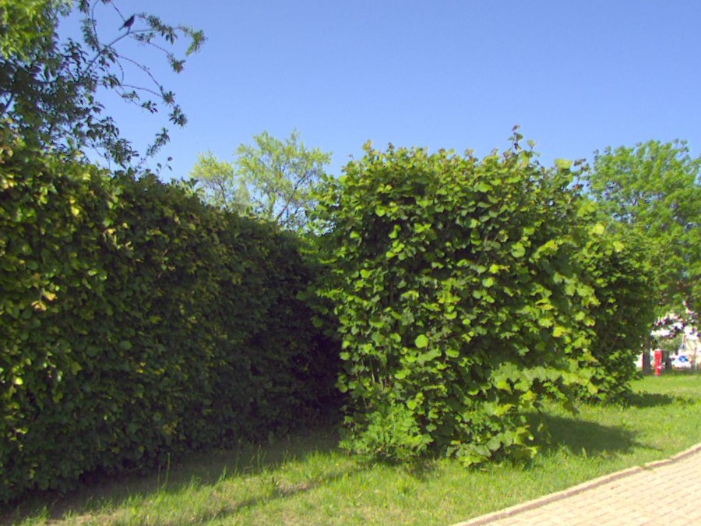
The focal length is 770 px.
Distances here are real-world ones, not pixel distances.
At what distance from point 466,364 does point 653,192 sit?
33.4m

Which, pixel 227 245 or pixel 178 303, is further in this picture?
pixel 227 245

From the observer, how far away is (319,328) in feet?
29.3

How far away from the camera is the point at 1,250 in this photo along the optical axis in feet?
15.0

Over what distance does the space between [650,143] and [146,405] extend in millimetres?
39295

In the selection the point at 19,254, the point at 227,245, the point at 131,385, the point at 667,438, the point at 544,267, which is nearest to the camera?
the point at 19,254

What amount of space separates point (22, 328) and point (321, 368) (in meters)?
4.93

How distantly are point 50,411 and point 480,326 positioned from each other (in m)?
4.05

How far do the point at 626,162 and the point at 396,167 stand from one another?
3853 centimetres

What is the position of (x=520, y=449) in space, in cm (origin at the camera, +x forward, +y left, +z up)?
(736, -155, -167)

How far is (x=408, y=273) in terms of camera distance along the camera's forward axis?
7.34 meters

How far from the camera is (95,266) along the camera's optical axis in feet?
16.9

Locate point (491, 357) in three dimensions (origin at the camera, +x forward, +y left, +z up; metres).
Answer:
(7.69, -1.33, -0.89)

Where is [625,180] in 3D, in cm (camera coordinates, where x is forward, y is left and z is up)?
(3962, -1283, 366)

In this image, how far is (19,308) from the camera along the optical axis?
15.6ft

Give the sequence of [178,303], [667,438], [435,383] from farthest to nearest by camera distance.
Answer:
1. [667,438]
2. [435,383]
3. [178,303]

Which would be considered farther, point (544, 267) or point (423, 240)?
point (544, 267)

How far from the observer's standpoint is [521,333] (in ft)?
25.0

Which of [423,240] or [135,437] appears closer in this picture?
[135,437]

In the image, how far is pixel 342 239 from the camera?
25.4 ft

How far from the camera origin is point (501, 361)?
25.0ft

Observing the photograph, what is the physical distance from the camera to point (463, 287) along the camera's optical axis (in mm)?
7258

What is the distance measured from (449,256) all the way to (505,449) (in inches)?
71.8
